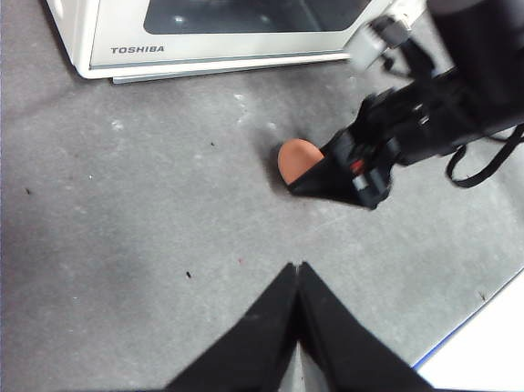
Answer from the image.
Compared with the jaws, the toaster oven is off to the left.
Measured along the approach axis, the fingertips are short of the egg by 25.2 centimeters.
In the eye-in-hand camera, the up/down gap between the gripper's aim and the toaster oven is 7.3 centimeters up.
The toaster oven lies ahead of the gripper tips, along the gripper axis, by 20.0 centimeters.
